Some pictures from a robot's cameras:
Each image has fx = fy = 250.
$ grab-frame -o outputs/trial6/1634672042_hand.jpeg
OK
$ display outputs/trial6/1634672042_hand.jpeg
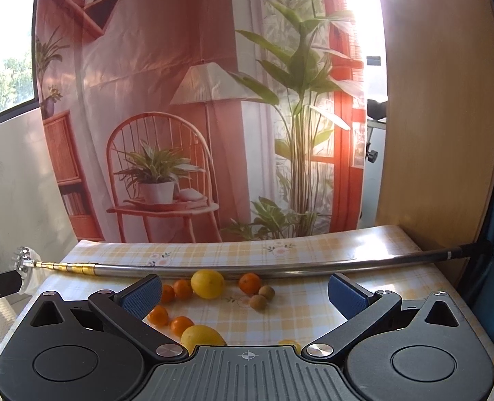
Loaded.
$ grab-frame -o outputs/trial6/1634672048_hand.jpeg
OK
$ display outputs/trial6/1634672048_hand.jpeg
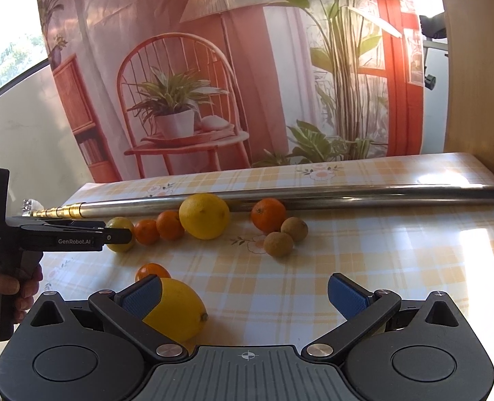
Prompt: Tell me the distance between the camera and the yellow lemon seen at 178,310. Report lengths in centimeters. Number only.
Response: 17.3

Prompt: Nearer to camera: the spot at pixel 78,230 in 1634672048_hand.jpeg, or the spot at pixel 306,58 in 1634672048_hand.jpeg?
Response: spot at pixel 78,230 in 1634672048_hand.jpeg

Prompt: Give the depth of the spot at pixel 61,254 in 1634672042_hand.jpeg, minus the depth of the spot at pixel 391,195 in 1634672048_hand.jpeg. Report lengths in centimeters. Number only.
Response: 89.5

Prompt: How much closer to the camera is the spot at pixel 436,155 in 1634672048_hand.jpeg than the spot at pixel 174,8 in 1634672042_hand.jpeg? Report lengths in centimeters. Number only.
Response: 23.9

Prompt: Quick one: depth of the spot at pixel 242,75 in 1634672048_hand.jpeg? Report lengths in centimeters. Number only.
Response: 62.5

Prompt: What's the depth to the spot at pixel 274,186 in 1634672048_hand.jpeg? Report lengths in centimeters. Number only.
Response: 38.0

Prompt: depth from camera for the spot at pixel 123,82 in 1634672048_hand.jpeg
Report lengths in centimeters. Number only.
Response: 69.5

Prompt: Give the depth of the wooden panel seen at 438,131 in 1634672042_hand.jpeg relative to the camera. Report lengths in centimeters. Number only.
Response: 46.1

